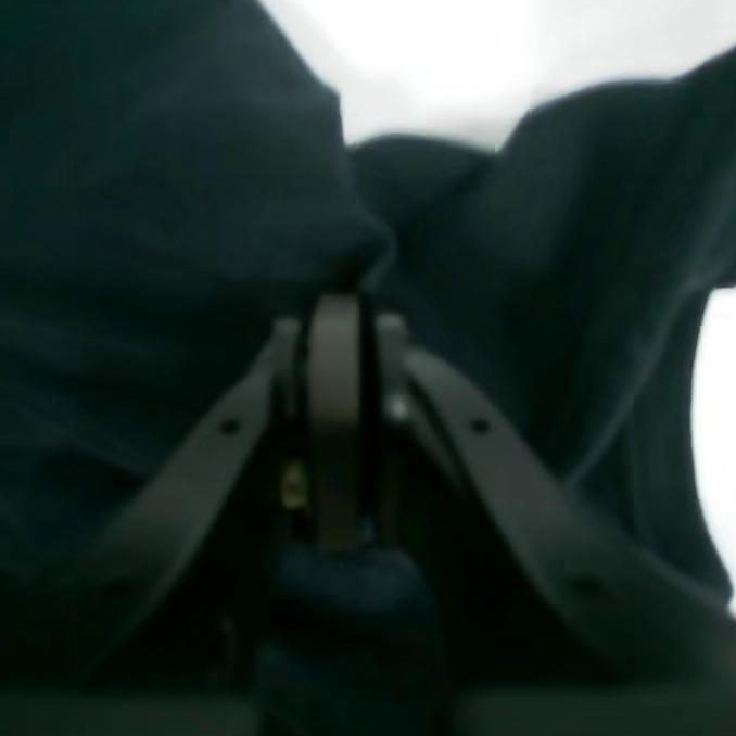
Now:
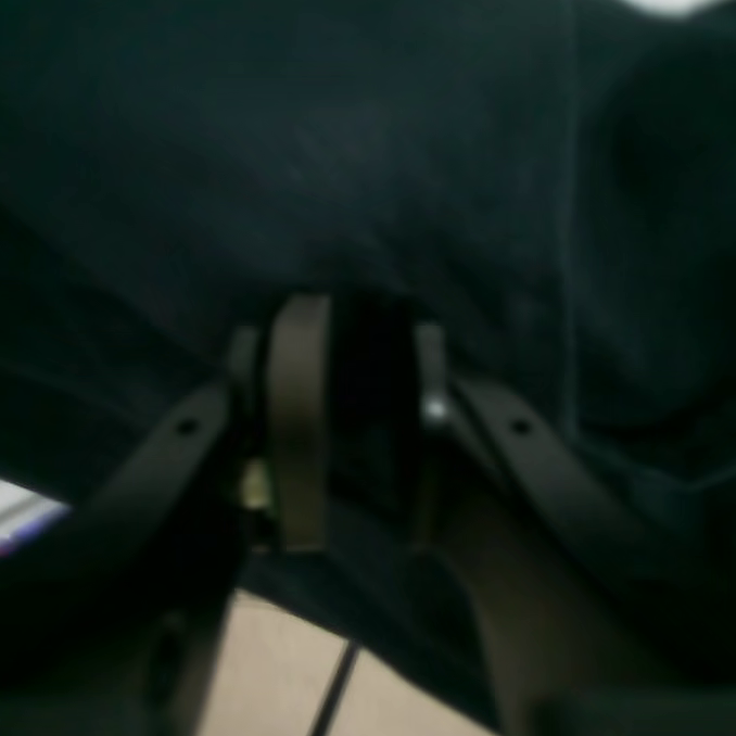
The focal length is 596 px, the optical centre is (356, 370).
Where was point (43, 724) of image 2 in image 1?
on the gripper
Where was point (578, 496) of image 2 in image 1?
on the gripper
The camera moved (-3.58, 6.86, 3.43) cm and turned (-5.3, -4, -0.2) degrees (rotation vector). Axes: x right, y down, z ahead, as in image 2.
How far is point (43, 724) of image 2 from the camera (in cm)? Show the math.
Same point in image 1: it moves with the camera, so can't triangulate
Estimated depth: about 4.0 cm
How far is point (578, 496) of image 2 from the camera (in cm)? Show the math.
Same point in image 1: it moves with the camera, so can't triangulate
Estimated depth: about 7.0 cm
